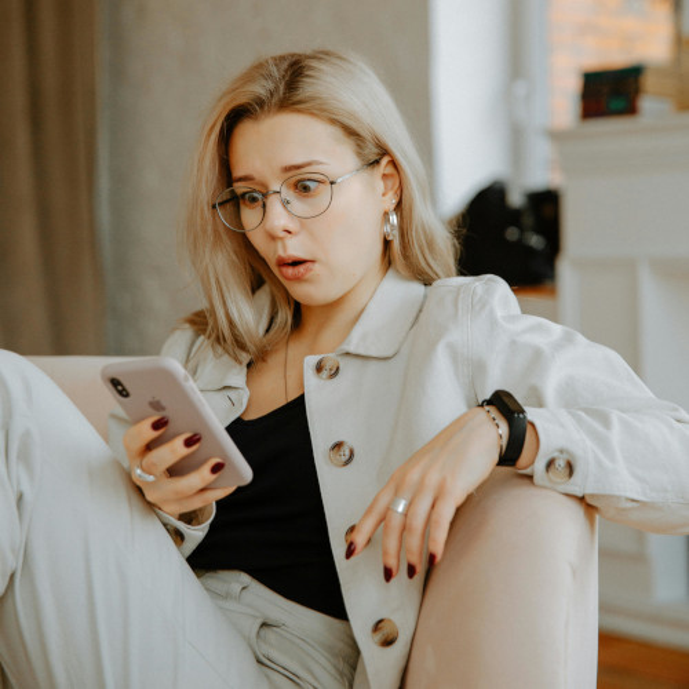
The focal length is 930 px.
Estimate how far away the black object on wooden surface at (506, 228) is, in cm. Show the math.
Opposite edges: (454, 234), (559, 234)
Real span ≈ 27.4 cm
Span in the image = 559 - 454 = 105 px
Distance = focal length · real span / span in the image = 930 · 27.4 / 105 = 242.7 cm
